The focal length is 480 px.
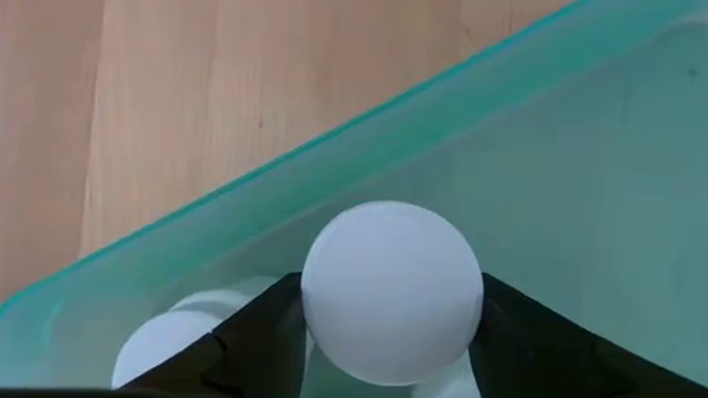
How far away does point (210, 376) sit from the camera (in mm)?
61

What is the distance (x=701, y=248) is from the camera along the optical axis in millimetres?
170

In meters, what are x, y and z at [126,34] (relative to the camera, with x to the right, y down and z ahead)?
(-0.089, -0.064, 0.184)

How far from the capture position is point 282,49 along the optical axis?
0.596 ft

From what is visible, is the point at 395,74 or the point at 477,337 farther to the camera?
the point at 395,74

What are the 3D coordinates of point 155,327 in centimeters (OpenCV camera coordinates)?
(-4.4, 2.9, 10.4)

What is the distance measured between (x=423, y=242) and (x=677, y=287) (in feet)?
0.397

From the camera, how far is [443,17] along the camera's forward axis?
0.595ft

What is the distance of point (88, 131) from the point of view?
0.595 feet

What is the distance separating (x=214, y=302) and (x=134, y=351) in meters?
0.021

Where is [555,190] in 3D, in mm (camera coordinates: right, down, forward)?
(71, -3, 173)

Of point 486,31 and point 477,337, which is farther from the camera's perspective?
point 486,31

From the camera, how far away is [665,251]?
17.1cm

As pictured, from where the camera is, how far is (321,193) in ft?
0.578

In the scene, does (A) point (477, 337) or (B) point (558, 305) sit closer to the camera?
(A) point (477, 337)

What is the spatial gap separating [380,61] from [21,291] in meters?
0.162

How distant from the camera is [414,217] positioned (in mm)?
100

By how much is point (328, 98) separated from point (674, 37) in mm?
124

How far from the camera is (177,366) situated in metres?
0.064

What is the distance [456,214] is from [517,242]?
2.3 centimetres

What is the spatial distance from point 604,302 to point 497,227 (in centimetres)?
4.4
